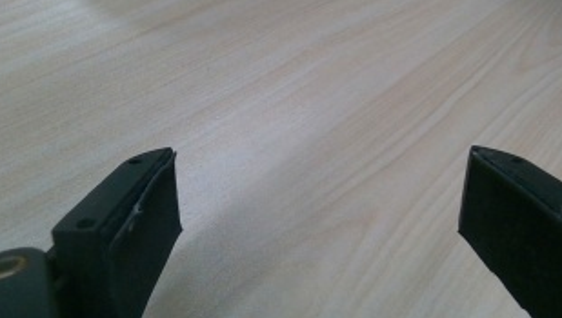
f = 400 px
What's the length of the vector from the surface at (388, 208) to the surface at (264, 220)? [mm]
51
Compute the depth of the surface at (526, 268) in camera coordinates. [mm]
79
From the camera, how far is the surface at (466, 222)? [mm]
99
